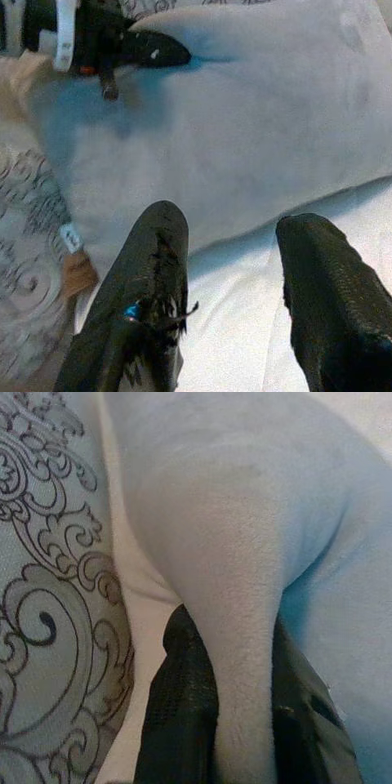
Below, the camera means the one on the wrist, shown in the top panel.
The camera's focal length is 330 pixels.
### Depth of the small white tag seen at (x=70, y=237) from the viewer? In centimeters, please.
32.8 centimeters

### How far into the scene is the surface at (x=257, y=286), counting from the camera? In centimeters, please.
32.7 centimeters

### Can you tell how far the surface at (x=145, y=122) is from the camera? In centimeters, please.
31.5 centimeters

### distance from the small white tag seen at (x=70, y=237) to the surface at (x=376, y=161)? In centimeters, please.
34.1 centimeters

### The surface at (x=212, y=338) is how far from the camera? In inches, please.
11.5 inches

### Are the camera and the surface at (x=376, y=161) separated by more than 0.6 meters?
nope

